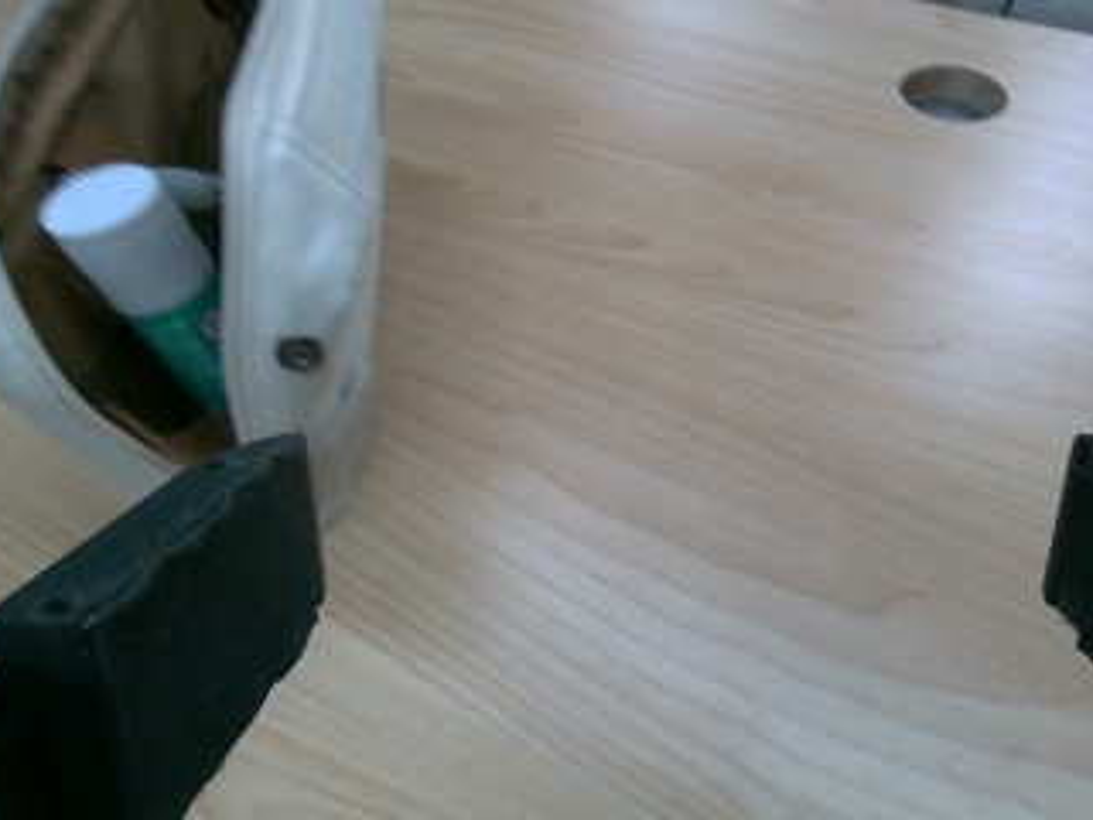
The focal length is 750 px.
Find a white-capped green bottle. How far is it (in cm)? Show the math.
Pixel: (111, 216)
Opposite edges: (123, 313), (199, 245)
Apparent span = √((199 - 123)² + (313 - 245)²) = 102 px
Actual span ≈ 2.4 cm
Distance = focal length × actual span / apparent span = 750 × 2.4 / 102 = 17.6 cm
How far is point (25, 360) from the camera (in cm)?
15.6
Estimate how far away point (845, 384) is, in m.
0.250
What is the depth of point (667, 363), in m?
0.258
